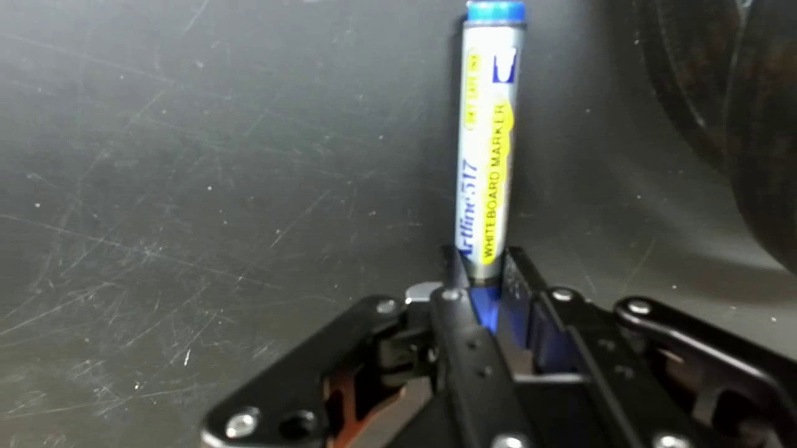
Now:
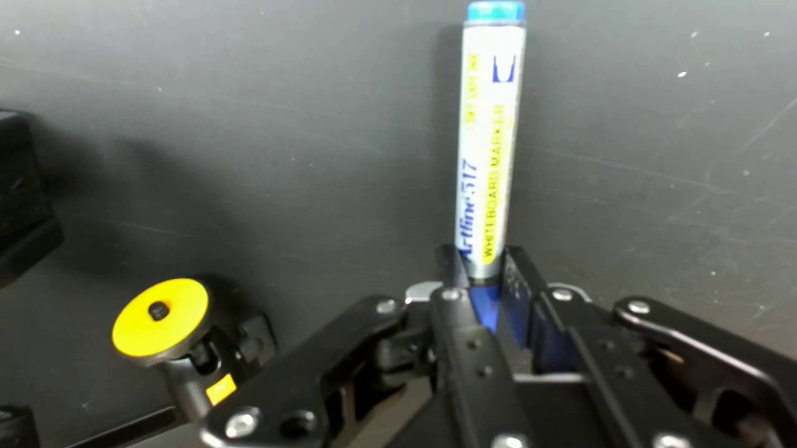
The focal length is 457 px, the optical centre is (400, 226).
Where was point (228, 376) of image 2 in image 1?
out of view
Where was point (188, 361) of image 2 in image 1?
out of view
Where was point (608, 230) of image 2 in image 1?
[68, 129]
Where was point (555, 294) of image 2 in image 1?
on the gripper
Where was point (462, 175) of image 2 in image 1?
moved
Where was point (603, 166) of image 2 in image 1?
[32, 46]
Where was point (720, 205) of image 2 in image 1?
[186, 103]
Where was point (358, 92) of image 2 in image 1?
out of view
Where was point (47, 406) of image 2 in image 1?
out of view
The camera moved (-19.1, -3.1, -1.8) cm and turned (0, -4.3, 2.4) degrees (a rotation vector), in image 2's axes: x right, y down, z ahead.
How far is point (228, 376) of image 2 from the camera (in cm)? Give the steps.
In image 1: out of view, so can't triangulate
Depth ≈ 18.4 cm
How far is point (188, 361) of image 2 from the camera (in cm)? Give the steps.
In image 1: out of view, so can't triangulate
Depth ≈ 17.6 cm
